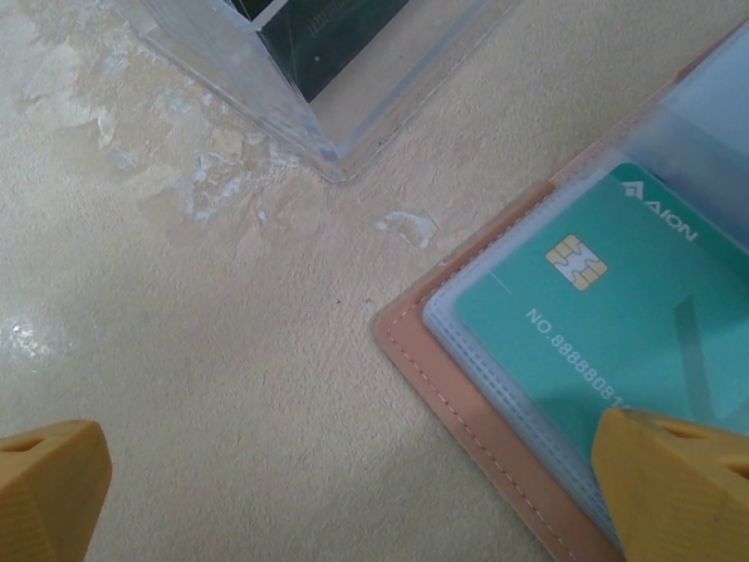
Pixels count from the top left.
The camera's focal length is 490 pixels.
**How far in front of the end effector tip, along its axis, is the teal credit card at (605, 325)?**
0.6 inches

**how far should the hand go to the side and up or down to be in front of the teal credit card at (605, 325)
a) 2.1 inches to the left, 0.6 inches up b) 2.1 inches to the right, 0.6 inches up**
b

